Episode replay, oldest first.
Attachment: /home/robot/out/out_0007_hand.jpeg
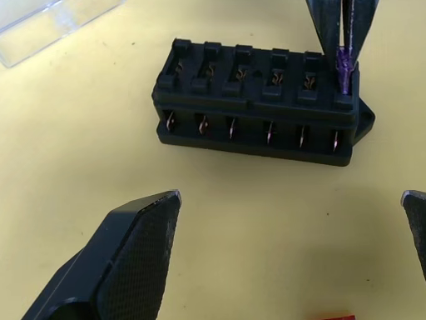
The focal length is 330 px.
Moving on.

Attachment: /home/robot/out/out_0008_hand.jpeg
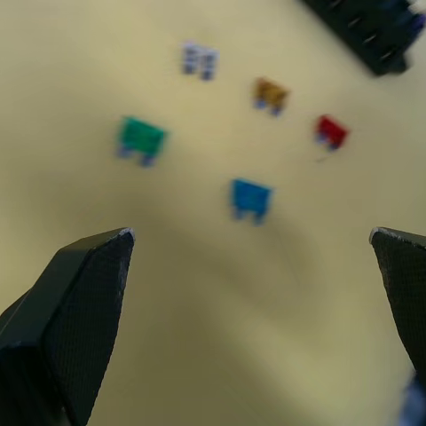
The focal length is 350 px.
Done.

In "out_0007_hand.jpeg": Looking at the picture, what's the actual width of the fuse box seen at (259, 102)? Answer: roughly 4.7 cm
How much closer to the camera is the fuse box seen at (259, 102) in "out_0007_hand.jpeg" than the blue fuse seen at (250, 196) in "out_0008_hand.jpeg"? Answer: 2.9 cm
